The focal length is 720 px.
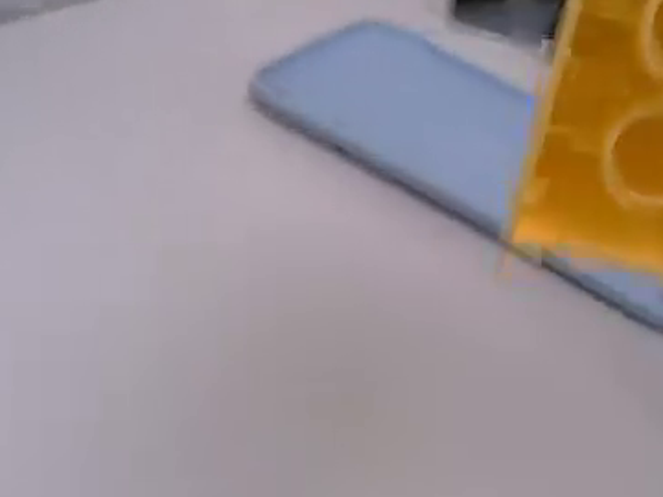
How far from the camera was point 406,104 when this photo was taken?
63.2 cm

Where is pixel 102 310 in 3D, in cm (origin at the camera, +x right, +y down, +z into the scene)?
(-10.5, 3.0, 35.2)

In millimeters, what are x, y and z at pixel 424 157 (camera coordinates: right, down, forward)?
(74, -71, 566)

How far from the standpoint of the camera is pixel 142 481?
0.288m

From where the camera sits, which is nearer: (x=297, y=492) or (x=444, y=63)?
(x=297, y=492)

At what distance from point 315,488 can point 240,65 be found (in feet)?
1.255

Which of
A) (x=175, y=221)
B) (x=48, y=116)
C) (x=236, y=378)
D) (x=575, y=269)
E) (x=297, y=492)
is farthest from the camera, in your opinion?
(x=575, y=269)

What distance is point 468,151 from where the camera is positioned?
1.964 feet

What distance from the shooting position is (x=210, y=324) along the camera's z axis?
1.197ft

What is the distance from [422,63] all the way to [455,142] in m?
0.143

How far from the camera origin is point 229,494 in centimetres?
29.3

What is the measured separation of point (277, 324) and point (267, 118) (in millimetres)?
211

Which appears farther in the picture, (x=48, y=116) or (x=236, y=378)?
(x=48, y=116)

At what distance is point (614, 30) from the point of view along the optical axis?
0.088 meters

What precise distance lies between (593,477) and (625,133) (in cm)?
31.7

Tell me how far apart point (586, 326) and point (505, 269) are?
6.8 cm

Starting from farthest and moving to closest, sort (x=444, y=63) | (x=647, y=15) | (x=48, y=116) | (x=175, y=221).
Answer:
(x=444, y=63)
(x=48, y=116)
(x=175, y=221)
(x=647, y=15)

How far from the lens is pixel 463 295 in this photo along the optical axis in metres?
0.449

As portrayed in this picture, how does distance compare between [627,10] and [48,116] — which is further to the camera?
[48,116]

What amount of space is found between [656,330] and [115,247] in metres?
0.363

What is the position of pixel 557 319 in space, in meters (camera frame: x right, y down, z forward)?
(0.150, 0.047, 0.461)

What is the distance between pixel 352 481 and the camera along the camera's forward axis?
12.40 inches

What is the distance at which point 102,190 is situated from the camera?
1.378ft
